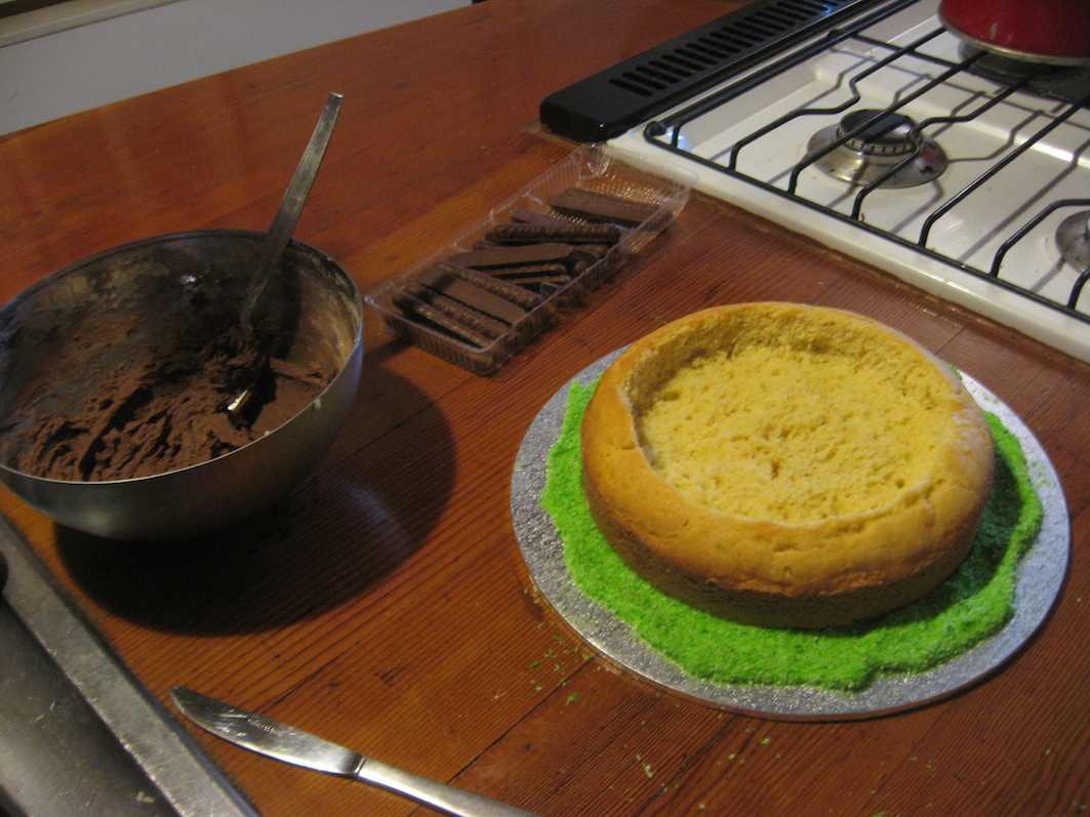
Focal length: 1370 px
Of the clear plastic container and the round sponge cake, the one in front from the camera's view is the round sponge cake.
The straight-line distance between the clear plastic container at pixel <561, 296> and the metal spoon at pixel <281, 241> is 0.191m.
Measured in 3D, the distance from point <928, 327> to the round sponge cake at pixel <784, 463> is 0.200m.
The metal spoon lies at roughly 0.758m from the camera.
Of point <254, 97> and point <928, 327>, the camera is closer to point <928, 327>.
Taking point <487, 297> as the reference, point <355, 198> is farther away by 0.139m.
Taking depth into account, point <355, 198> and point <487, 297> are 0.192m apart.
